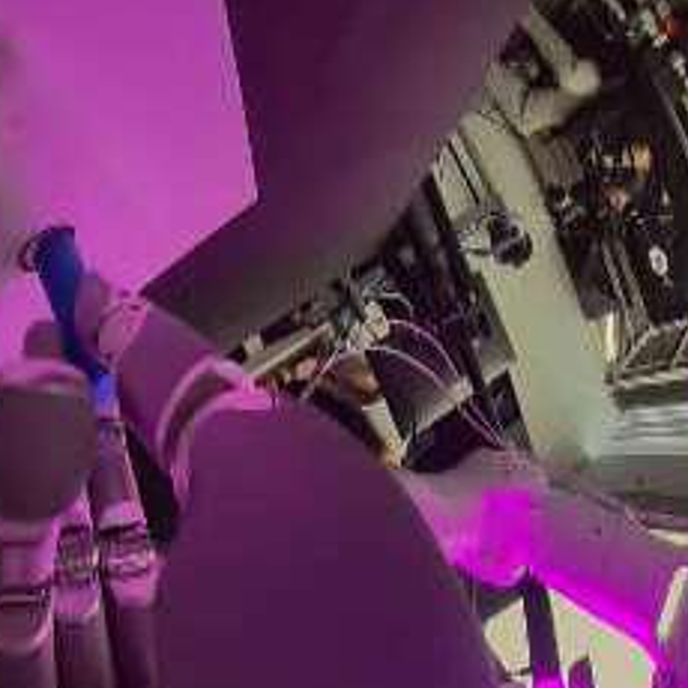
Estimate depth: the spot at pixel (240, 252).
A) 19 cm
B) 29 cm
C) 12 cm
B) 29 cm
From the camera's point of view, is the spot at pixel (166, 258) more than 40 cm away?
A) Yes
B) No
B) No
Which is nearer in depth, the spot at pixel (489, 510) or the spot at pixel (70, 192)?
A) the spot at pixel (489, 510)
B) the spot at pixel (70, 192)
B) the spot at pixel (70, 192)
